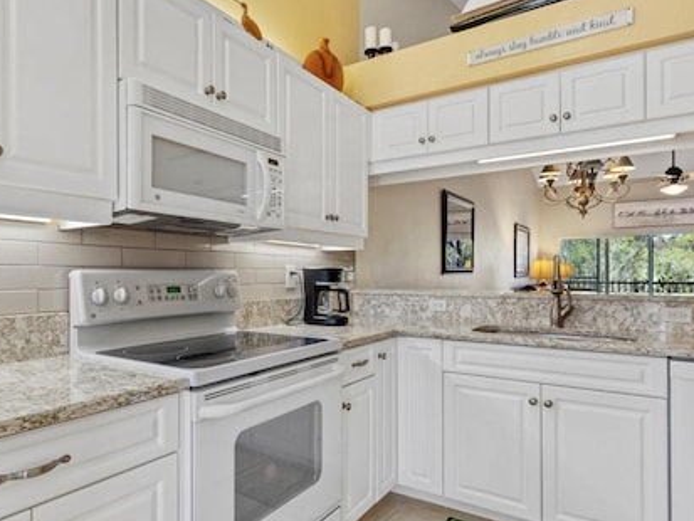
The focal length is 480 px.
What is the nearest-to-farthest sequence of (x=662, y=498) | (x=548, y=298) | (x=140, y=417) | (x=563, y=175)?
(x=140, y=417) < (x=662, y=498) < (x=548, y=298) < (x=563, y=175)

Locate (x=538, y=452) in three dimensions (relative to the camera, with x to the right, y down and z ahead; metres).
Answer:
(0.82, 0.83, 2.06)

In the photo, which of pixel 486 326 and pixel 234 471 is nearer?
pixel 234 471

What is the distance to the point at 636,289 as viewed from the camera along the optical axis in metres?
7.46

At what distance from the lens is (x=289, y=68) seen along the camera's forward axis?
219cm

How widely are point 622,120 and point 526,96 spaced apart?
423 millimetres

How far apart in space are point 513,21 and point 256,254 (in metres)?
1.65

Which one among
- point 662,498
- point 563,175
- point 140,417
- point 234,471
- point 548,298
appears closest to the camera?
point 140,417

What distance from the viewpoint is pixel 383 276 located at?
10.9 feet

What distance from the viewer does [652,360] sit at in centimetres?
186

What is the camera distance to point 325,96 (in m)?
2.42

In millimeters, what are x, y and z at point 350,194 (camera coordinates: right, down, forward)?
(12, -351, 2602)

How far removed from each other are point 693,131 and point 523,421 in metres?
1.38

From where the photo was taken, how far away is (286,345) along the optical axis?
1757mm

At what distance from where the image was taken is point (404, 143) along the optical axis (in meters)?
2.68

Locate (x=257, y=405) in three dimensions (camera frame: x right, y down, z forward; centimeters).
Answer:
(-28, 45, 143)

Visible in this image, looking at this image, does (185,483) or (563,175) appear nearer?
(185,483)

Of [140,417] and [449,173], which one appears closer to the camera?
[140,417]

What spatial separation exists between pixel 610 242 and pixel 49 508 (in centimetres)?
809

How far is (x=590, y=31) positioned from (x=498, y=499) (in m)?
2.11

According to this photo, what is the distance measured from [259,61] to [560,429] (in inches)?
78.1

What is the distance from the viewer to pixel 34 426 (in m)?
0.91

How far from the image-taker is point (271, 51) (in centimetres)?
208
